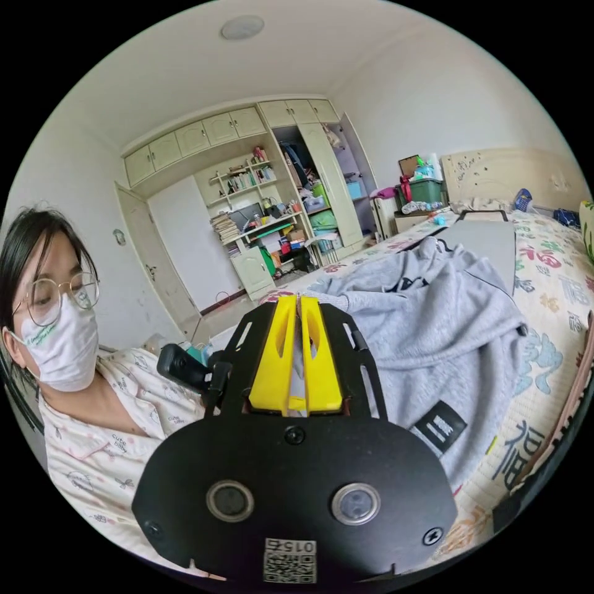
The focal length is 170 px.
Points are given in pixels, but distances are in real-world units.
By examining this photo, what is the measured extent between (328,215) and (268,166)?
1.658 metres

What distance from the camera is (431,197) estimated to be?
1.808 m

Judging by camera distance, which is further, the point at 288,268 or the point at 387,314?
the point at 288,268

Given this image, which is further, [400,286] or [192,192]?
[192,192]

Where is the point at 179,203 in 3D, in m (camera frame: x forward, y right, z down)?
(2.822, -2.454, -2.027)

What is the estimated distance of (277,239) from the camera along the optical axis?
10.995 feet

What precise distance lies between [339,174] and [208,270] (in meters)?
3.364

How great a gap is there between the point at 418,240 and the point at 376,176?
8.892 ft

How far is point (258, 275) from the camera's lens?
10.510 ft

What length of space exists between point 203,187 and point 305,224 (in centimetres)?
232.7

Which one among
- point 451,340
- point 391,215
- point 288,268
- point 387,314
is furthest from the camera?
point 288,268

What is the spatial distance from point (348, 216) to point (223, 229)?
2458mm

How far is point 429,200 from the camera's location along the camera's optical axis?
184.9 cm

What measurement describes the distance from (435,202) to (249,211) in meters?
3.268

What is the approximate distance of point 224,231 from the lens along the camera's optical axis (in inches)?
112.77

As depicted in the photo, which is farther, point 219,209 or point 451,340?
point 219,209

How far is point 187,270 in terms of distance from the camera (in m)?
3.281

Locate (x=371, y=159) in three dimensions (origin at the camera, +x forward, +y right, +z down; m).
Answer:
(2.616, 1.483, -2.828)

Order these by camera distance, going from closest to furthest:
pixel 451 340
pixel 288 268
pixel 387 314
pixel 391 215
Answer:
pixel 451 340 → pixel 387 314 → pixel 391 215 → pixel 288 268

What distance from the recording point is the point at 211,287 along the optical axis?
3.576m

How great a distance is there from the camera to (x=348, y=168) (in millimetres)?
3062

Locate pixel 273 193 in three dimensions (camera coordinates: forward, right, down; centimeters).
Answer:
(329.2, -49.6, -229.2)

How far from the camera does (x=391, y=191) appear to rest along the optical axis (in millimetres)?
2405
